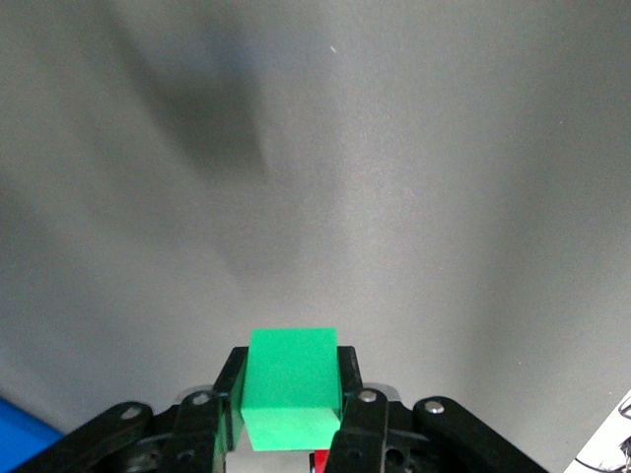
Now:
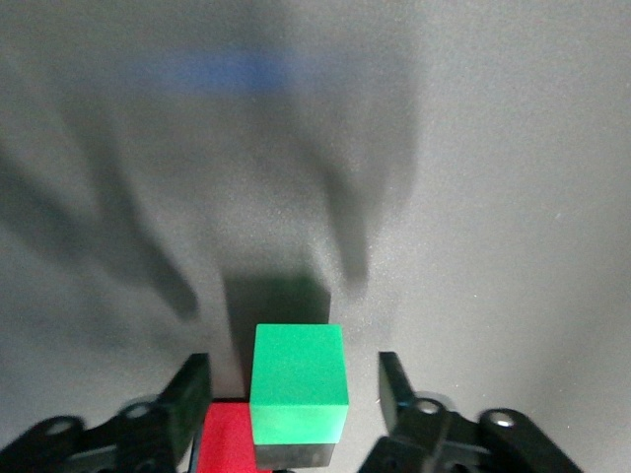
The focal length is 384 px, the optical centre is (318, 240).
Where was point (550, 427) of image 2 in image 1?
[481, 416]
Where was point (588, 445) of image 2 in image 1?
[511, 423]
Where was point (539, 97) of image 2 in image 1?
[407, 315]
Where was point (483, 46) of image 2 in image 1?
[379, 308]
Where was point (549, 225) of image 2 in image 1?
[432, 345]
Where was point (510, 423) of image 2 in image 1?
on the gripper
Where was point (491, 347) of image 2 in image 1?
[425, 387]
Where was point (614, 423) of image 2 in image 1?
[521, 411]
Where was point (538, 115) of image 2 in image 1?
[409, 319]
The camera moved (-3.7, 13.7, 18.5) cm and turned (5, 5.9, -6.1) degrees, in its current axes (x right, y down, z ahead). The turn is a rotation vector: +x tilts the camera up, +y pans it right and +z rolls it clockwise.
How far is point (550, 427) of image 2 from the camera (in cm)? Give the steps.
In image 1: (481, 416)
Lens distortion: small
With the camera's turn undone = (481, 416) rotated by (-5, -5.9, 6.1) degrees = (421, 466)
Shift in x = 421 - 550 = -129 px
Pixels from centre = 421 - 318 = 103 px
Depth = (focal length × move right - pixels from centre × move ahead) / shift = (384 × (-3.7) - 103 × 18.5) / (-129) = (-1420.8 - 1905.5) / (-129) = -3326.3 / (-129) = 25.8 cm
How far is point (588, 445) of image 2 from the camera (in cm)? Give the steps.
In image 1: (511, 423)
Lens distortion: small
With the camera's turn undone = (511, 423) rotated by (-5, -5.9, 6.1) degrees = (450, 475)
Shift in x = 450 - 588 = -138 px
Pixels from centre = 450 - 318 = 132 px
Depth = (focal length × move right - pixels from centre × move ahead) / shift = (384 × (-3.7) - 132 × 18.5) / (-138) = (-1420.8 - 2442) / (-138) = -3862.8 / (-138) = 28.0 cm
